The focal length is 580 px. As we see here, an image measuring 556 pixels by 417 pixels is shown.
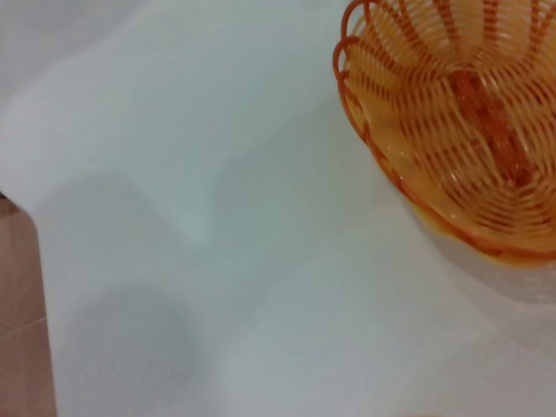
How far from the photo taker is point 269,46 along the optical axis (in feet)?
1.30

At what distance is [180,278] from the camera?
1.019 ft

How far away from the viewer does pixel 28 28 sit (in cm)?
46.2

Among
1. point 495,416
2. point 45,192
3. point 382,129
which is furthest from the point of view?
point 45,192

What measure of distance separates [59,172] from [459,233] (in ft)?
0.83

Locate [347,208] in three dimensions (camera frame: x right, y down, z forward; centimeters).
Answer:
(3.7, 0.0, 31.4)

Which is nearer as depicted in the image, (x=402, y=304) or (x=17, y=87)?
(x=402, y=304)

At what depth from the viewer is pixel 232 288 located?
30.1cm

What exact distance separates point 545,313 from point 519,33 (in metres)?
0.14

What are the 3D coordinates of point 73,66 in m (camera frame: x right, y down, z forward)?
(-0.147, -0.102, 0.425)

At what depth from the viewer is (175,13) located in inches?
17.17

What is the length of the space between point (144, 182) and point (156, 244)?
47 mm

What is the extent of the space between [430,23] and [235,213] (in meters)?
0.15

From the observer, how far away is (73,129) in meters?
0.39

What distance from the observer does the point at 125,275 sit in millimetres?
318

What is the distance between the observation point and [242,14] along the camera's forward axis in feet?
1.38

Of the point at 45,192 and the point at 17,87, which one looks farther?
the point at 17,87

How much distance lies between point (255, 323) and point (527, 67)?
0.19 metres

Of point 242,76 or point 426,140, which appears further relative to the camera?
point 242,76

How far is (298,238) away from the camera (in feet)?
1.02

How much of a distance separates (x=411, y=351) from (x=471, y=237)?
0.07 m

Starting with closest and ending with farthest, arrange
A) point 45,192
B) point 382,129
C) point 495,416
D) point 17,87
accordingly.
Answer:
point 495,416
point 382,129
point 45,192
point 17,87

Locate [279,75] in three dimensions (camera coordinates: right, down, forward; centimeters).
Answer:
(0.1, -8.7, 38.0)
